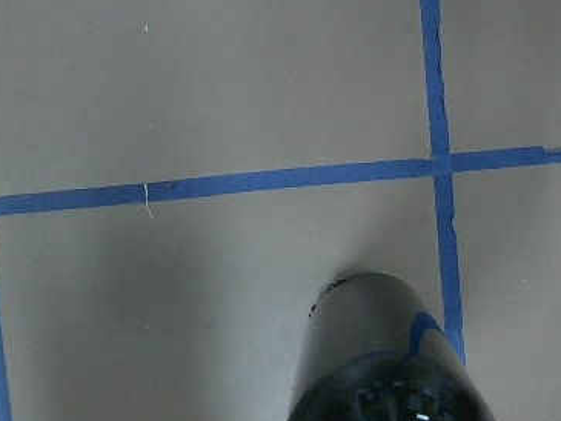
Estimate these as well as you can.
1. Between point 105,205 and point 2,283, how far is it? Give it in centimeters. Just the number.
6.8
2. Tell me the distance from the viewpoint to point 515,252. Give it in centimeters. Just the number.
36.5
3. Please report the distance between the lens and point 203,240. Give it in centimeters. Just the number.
37.9
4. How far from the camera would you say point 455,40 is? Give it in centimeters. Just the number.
36.0
